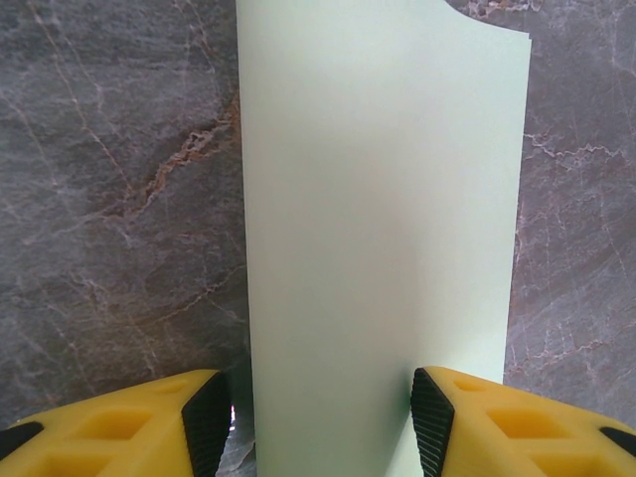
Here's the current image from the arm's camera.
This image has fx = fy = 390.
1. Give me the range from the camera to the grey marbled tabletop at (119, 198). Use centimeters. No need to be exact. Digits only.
8
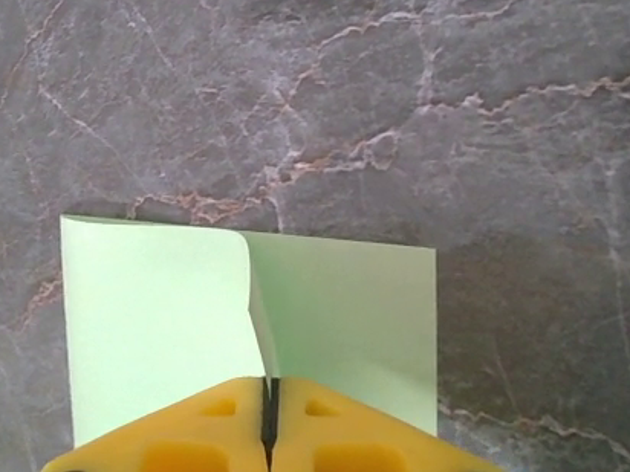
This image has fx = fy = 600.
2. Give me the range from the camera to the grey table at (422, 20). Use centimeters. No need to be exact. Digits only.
9
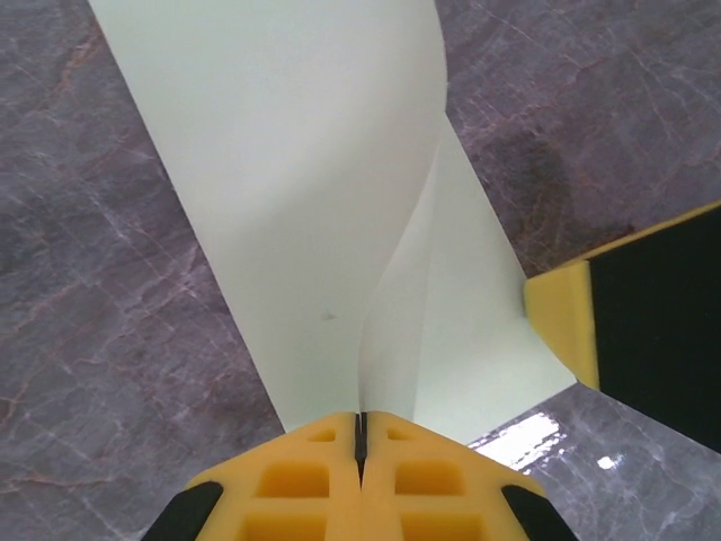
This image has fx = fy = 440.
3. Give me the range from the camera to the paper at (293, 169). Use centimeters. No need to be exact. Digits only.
15
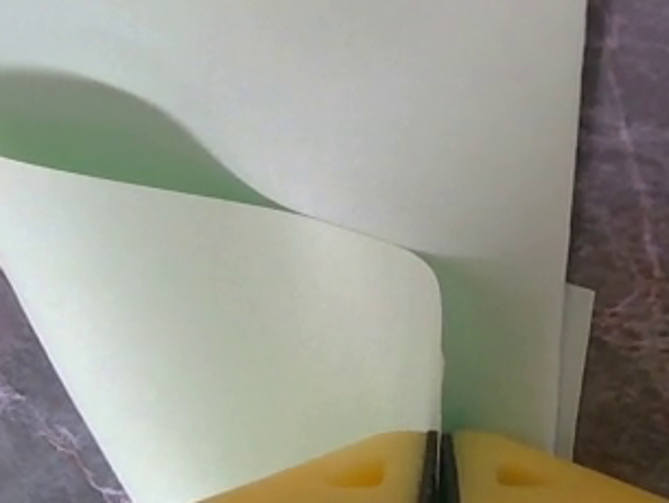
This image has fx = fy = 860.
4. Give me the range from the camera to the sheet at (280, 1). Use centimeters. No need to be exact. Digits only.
9
